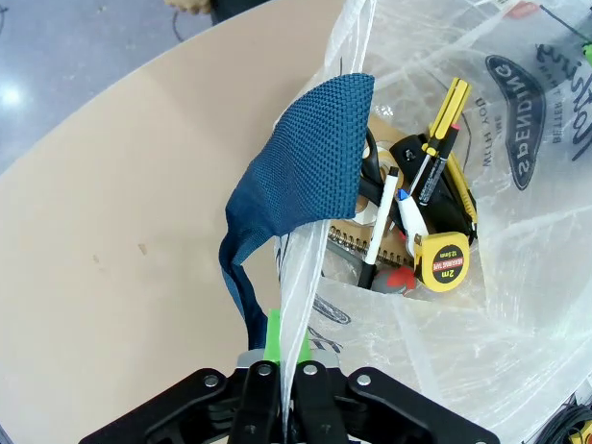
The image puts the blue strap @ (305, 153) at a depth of 0.097 m.
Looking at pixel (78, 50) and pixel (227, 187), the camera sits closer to pixel (227, 187).
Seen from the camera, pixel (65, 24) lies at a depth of 1.198 m.
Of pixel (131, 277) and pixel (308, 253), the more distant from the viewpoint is pixel (131, 277).
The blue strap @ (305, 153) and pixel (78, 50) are 1.642 m apart.
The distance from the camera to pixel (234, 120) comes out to 0.375 m.
